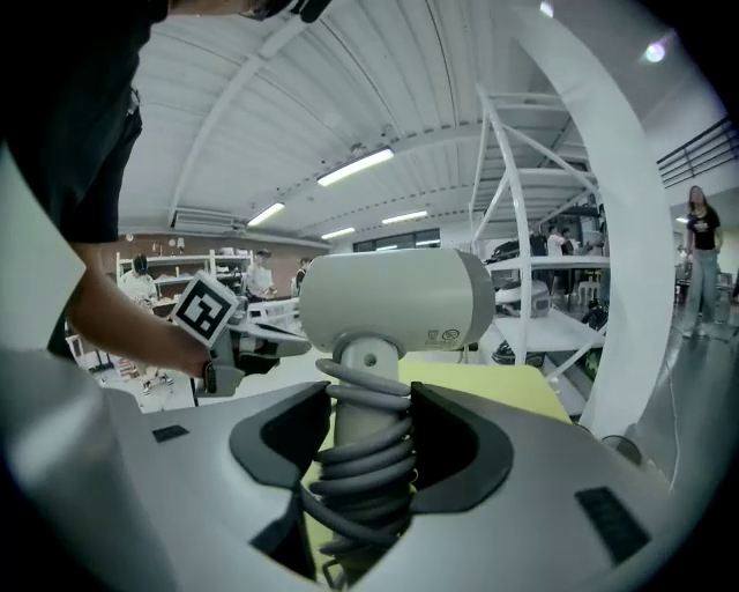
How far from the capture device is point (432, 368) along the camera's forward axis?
0.565 meters

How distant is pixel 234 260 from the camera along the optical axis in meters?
3.666

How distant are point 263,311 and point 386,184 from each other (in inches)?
126.06

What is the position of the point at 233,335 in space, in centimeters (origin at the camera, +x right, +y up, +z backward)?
(-16.9, -4.8, -18.2)

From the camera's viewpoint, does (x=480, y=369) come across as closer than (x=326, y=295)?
No

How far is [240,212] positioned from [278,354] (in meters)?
4.694

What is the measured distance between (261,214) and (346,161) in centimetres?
197.6

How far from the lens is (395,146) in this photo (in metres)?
1.974

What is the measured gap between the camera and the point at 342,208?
13.832 ft

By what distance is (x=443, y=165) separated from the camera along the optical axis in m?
2.498

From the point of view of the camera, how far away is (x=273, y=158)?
1.962 meters

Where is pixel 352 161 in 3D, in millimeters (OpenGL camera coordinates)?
(-226, 1781, -1947)

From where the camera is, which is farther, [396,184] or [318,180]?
[396,184]

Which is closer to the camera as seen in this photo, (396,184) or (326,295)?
(326,295)

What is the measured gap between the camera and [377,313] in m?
0.095

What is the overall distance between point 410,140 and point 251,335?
2.821m

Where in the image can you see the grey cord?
[364,463]

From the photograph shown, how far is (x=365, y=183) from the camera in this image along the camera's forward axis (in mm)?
3056
